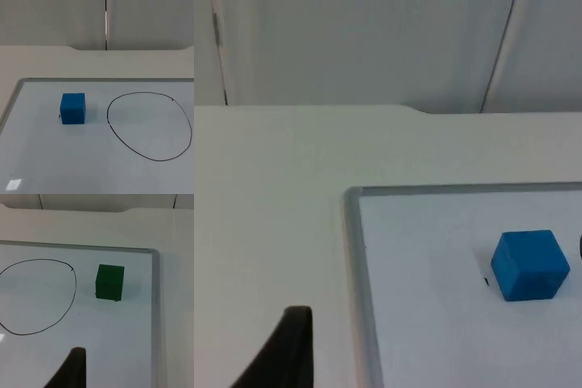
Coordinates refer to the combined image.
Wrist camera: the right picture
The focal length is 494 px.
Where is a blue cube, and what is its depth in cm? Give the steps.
Location: (529, 263)
Opposite edges: (528, 230), (532, 299)
Size in the image = √((532 - 528)² + (299 - 230)²) = 69 px
Physical size ≈ 6.8 cm
Depth = focal length · physical size / size in the image = 494 · 6.8 / 69 = 48.7 cm
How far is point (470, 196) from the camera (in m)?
0.608
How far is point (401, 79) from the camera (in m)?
0.748
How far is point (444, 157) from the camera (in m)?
0.665
